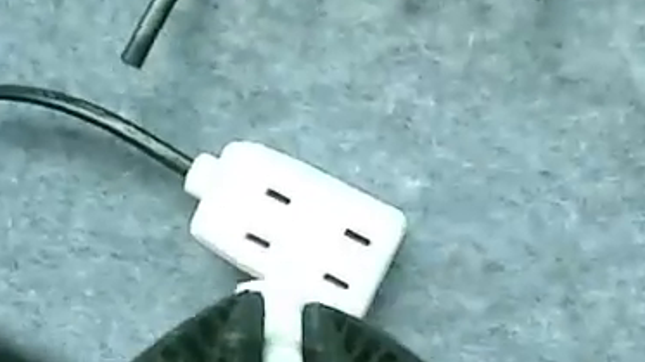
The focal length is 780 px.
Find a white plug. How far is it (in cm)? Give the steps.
Pixel: (313, 239)
Edges: (247, 275), (396, 209)
Size in the image = √((396 − 247)² + (275 − 209)²) = 163 px
Real size ≈ 4.1 cm
Depth = focal length × real size ÷ size in the image = 780 × 4.1 ÷ 163 = 19.6 cm
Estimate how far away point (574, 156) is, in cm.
19.1
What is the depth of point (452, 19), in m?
0.192
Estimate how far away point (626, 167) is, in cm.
18.8
